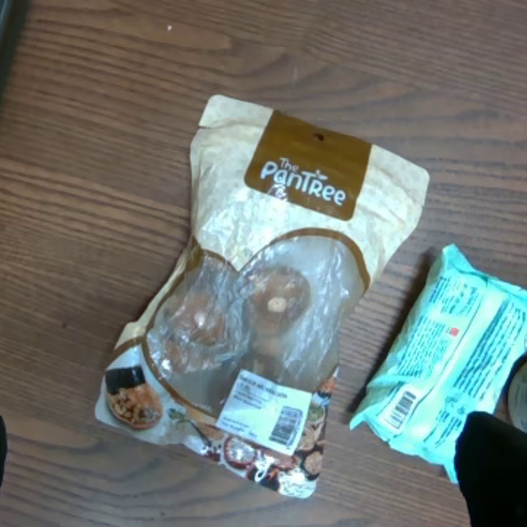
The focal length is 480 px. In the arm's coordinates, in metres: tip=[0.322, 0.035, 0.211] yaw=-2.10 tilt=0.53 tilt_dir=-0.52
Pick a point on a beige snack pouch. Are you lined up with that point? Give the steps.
Beige snack pouch: at (218, 382)
Going straight down, the gripper lands at: (225, 345)
Offset right in the image ≈ -0.004 m
Offset up in the image ≈ -0.022 m
Image right, in the arm's axes = (cos(yaw), sin(yaw)) = (cos(-2.10), sin(-2.10)) = (-0.505, -0.863)
Image up, in the arm's axes = (-sin(yaw), cos(yaw)) = (0.863, -0.505)
Move = offset right × image right + offset up × image up = -0.004 × (-0.505, -0.863) + (-0.022) × (0.863, -0.505) = (-0.017, 0.015) m
Goal = tip + move = (0.322, 0.035) + (-0.017, 0.015) = (0.305, 0.050) m
Distance to move = √((-0.017)² + 0.015²) = 0.023 m
Lined up (within 0.02 m)? 0.023 ≥ 0.02, so no
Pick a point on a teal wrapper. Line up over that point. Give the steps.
Teal wrapper: at (479, 319)
Going straight down, the gripper lands at: (225, 345)
Offset right in the image ≈ 0.151 m
Offset up in the image ≈ 0.017 m
Image right, in the arm's axes = (cos(yaw), sin(yaw)) = (cos(-2.10), sin(-2.10)) = (-0.505, -0.863)
Image up, in the arm's axes = (-sin(yaw), cos(yaw)) = (0.863, -0.505)
Move = offset right × image right + offset up × image up = 0.151 × (-0.505, -0.863) + 0.017 × (0.863, -0.505) = (-0.062, -0.139) m
Goal = tip + move = (0.322, 0.035) + (-0.062, -0.139) = (0.260, -0.104) m
Distance to move = √((-0.062)² + (-0.139)²) = 0.152 m
Lined up before the move (within 0.02 m)? 0.152 ≥ 0.02, so no
